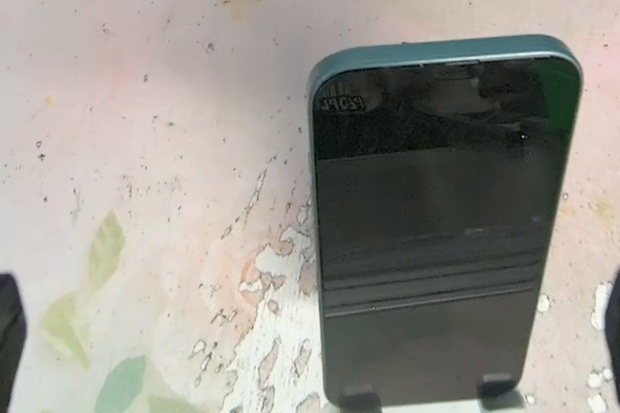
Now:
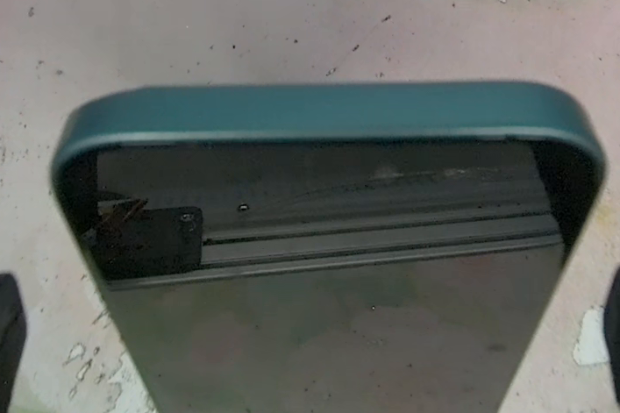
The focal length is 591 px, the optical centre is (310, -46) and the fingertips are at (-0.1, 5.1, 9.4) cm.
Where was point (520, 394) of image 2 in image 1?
[555, 355]
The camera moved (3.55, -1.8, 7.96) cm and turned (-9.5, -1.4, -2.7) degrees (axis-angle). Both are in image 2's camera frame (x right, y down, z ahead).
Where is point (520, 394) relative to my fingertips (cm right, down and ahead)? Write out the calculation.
In image 1: (555, 355)
Lens distortion: small
Corrected for the turn = (555, 355) rotated by (9.5, 1.4, 2.7) degrees = (533, 238)
Disparity in y = 238 - 394 = -156 px
Pixels from centre = 238 - (-46) = 284 px
Depth = (focal length * move down - pixels from centre * move ahead) / disparity = (591 * (-1.8) - 284 * 7.96) / (-156) = (-1063.8 - 2260.64) / (-156) = -3324.44 / (-156) = 21.3 cm
Right of the camera: about 7.7 cm
Down from the camera: about 14.8 cm
From the fingertips = (right, down, depth) - fingertips = (7.7, 14.8, 21.3) - (-0.1, 5.1, 9.4) = (7.8, 9.7, 11.9) cm
Between the fingers? no
